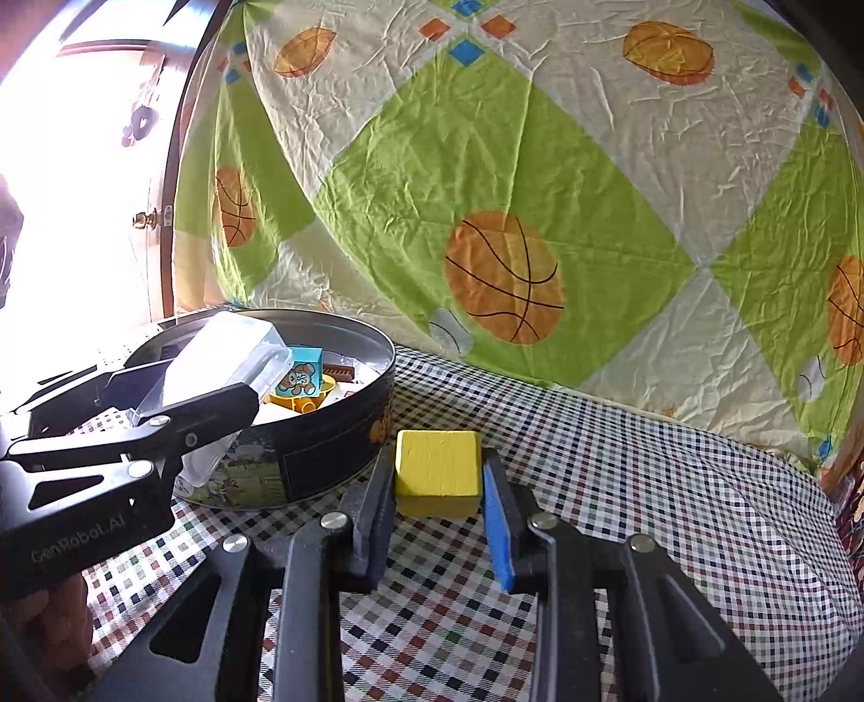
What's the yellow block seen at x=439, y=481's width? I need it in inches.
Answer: 1.1
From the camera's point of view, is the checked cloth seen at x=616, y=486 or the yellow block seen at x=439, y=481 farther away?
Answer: checked cloth
